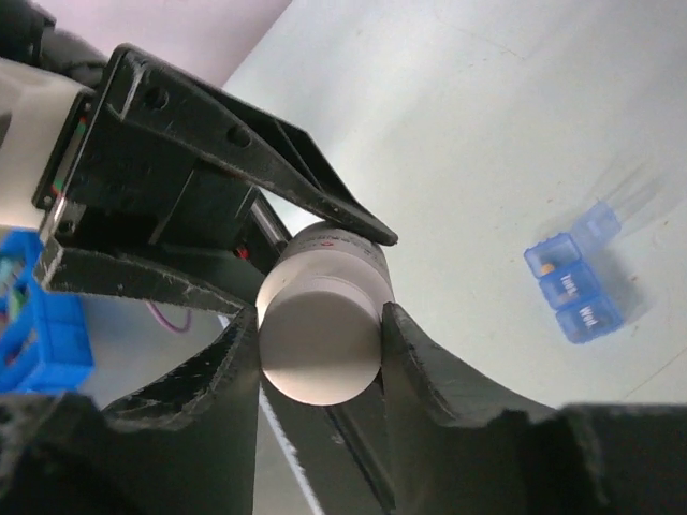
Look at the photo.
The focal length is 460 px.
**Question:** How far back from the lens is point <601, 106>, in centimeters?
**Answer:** That's 41 centimeters.

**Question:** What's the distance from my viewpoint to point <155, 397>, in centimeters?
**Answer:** 8 centimeters, roughly.

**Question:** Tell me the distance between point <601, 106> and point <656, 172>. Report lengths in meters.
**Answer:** It comes to 0.08 meters.

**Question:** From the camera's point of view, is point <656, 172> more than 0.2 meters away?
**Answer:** Yes

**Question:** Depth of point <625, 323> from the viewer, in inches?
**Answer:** Somewhere near 14 inches.

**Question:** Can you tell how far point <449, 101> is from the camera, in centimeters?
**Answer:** Approximately 50 centimeters.

